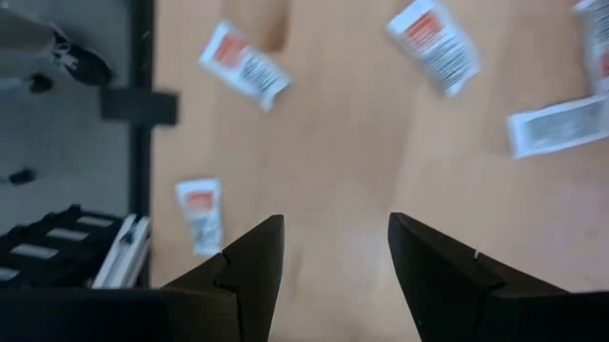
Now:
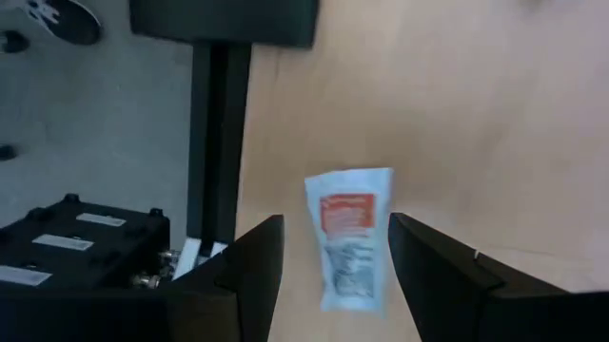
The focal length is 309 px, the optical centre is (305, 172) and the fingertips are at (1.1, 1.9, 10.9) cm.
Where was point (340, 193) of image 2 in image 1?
[196, 191]
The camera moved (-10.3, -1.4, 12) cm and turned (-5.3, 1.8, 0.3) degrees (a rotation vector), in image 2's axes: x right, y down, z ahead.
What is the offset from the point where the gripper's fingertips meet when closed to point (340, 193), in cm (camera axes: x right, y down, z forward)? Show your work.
Same point in image 1: (196, 191)
Lens distortion: small
Without the rotation = (196, 191) rotated by (5.3, -1.8, -0.3) degrees = (185, 163)
Disparity in x = 185 - 340 = -155 px
Pixels from centre = 185 - 305 = -120 px
Depth = (focal length × move right - pixels from centre × move ahead) / disparity = (309 × (-10.3) - (-120) × 12) / (-155) = (-3182.7 - (-1440)) / (-155) = -1742.7 / (-155) = 11.2 cm
Right of the camera = (x - centre x) × depth / focal length = (340 - 305) × 11.2 / 309 = 1.3 cm
Down from the camera = (y - centre y) × depth / focal length = (193 - 172) × 11.2 / 309 = 0.8 cm
From the fingertips = (right, down, depth) - fingertips = (1.3, 0.8, 11.2) - (1.1, 1.9, 10.9) = (0.2, -1.1, 0.3) cm
Between the fingers? maybe
